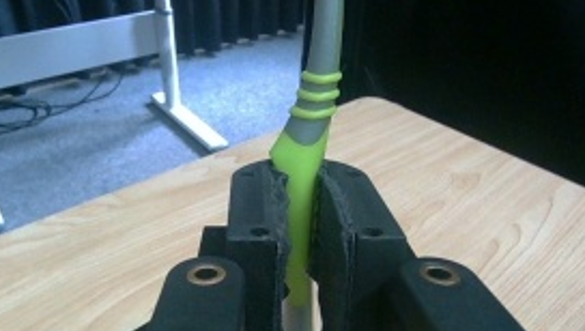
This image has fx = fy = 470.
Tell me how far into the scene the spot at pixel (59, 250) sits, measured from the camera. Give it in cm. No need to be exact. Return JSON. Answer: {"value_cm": 35}
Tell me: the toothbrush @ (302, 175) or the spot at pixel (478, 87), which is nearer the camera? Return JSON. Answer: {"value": "toothbrush @ (302, 175)"}
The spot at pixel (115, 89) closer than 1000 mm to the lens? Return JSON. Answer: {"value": false}
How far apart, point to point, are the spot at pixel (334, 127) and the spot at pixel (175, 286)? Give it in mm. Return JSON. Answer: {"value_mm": 479}
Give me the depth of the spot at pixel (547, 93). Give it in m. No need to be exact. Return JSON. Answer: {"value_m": 1.13}
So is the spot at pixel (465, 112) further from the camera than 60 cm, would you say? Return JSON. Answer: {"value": true}
